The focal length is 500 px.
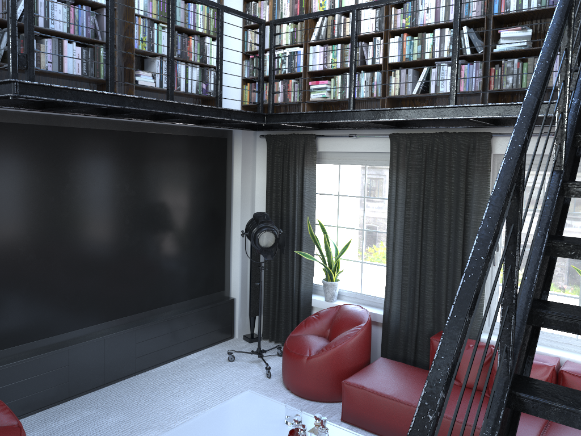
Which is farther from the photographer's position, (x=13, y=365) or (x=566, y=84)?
(x=13, y=365)

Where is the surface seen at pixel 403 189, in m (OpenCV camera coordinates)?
(1.06, -0.08, 4.72)

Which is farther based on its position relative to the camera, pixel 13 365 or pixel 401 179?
pixel 401 179

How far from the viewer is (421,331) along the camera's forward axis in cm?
469

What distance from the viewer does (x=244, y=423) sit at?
3.55 m

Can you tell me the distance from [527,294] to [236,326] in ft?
15.9

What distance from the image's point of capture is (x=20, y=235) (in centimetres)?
397

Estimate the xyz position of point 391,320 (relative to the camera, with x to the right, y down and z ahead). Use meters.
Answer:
(0.97, 1.17, 4.80)

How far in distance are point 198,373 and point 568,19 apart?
14.4ft

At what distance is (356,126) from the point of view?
16.5 feet

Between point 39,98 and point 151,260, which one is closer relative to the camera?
point 39,98

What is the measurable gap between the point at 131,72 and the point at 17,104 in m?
0.92

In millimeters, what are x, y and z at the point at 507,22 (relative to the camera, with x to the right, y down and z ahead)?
(1792, -1443, 4151)

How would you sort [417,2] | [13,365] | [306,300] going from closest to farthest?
[13,365] → [417,2] → [306,300]

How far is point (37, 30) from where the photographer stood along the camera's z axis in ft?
12.0

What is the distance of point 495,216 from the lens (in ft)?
3.59

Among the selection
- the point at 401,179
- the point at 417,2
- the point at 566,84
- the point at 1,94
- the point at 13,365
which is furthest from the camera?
the point at 401,179

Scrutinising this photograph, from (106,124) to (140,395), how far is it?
242cm

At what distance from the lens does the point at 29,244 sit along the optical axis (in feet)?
13.2

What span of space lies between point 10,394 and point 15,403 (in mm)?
99

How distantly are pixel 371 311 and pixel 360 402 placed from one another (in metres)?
1.24

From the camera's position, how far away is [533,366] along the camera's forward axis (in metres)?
3.71

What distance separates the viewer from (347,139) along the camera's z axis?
517 centimetres
